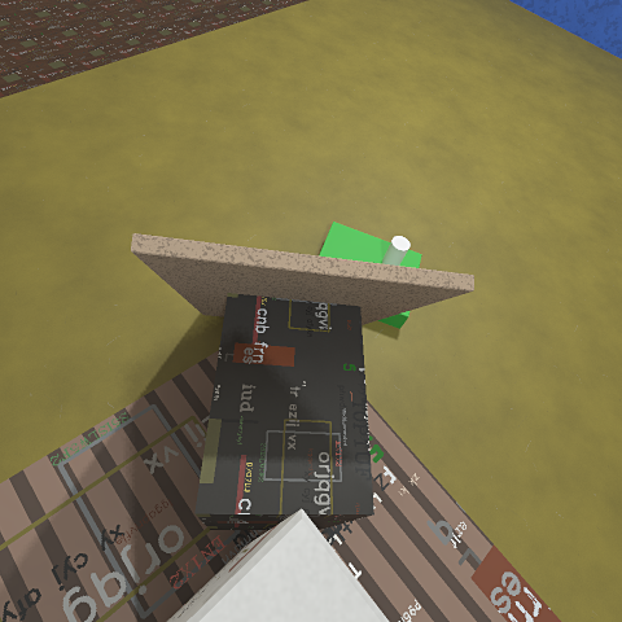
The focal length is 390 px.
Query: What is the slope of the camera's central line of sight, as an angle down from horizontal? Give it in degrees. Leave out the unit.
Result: 57
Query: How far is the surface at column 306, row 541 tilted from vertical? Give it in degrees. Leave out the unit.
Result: 90
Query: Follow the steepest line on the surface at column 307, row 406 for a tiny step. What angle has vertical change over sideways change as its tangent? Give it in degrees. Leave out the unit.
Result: 0
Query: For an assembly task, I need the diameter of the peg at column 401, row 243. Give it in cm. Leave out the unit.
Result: 1.7
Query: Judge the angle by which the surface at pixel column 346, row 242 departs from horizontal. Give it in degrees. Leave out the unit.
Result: 0
